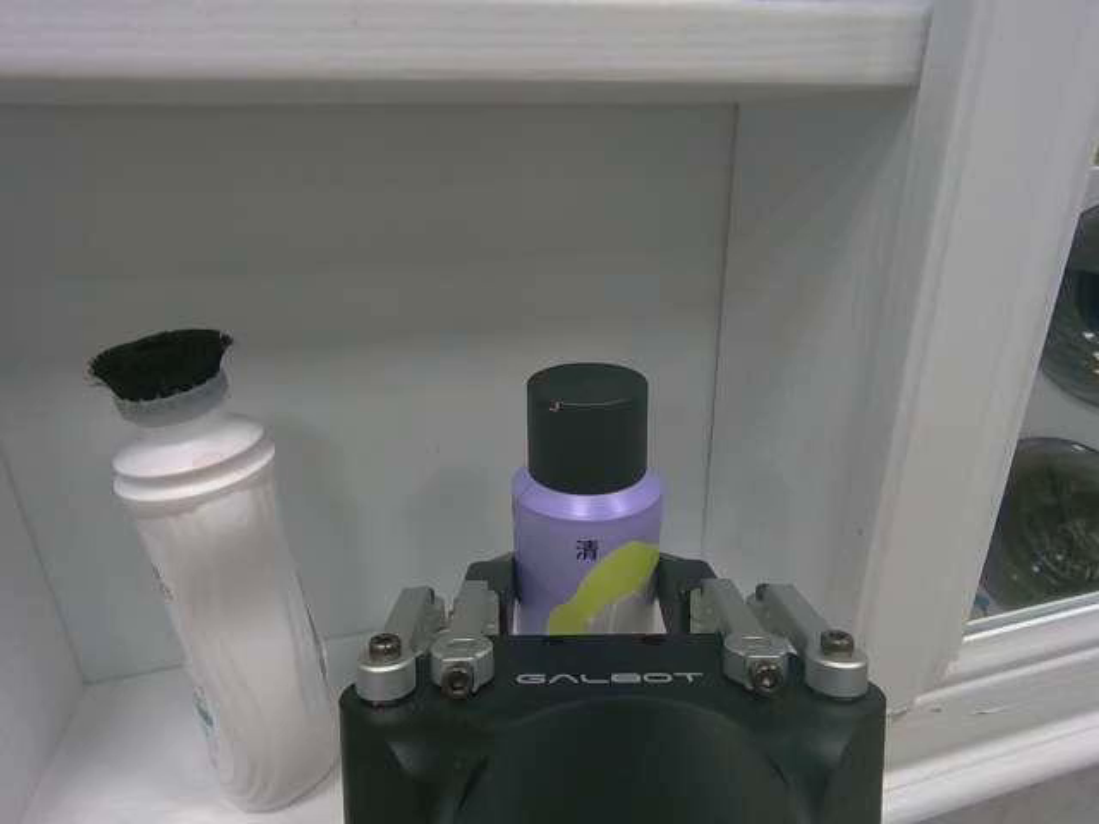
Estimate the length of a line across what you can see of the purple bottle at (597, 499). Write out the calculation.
Actual span: about 4.1 cm
Edges: (514, 499), (661, 499)
Apparent span = 661 - 514 = 147 px
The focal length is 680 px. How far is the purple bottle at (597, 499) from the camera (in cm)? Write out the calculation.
Depth = focal length * actual span / apparent span = 680 * 4.1 / 147 = 19.0 cm
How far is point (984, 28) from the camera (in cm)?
14.8
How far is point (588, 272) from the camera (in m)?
0.257
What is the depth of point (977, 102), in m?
0.153
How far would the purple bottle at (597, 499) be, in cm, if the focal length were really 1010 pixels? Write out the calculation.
Depth = focal length * actual span / apparent span = 1010 * 4.1 / 147 = 28.2 cm
